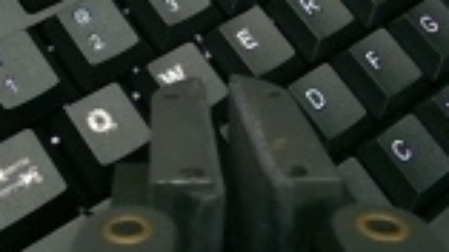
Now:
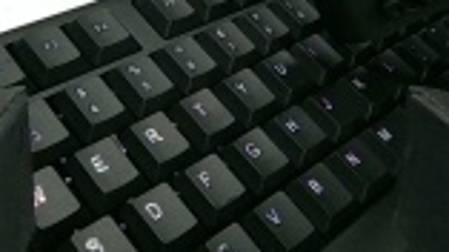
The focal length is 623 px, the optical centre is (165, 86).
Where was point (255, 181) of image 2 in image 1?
[433, 63]
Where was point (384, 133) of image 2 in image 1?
out of view
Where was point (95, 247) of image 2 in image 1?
hidden
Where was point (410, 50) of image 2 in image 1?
out of view
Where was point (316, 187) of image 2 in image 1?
out of view
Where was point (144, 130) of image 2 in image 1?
out of view
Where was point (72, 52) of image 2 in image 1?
out of view
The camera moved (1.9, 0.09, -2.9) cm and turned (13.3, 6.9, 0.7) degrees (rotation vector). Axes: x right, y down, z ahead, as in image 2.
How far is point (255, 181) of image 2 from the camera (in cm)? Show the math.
In image 1: (433, 63)
Lens distortion: small
With the camera's turn undone = (433, 63) rotated by (-13.3, -6.9, -0.7) degrees = (352, 204)
Disparity in x = 352 - 255 = 97 px
Pixels from centre = 352 - 165 = 187 px
Depth = (focal length * move right - pixels from centre * move ahead) / disparity = (623 * 1.9 - 187 * (-2.9)) / 97 = (1183.7 - (-542.3)) / 97 = 1726 / 97 = 17.8 cm
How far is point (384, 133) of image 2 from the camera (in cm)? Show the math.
In image 1: out of view, so can't triangulate
Estimated depth: about 20.3 cm
